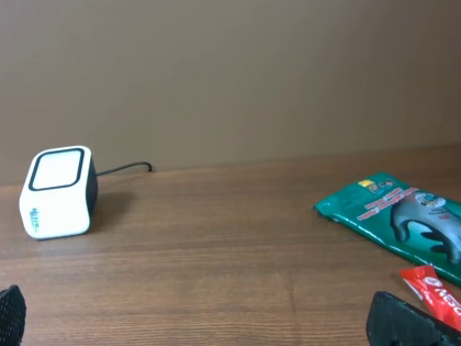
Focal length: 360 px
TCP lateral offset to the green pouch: 0.26 m to the right
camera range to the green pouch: 0.38 m
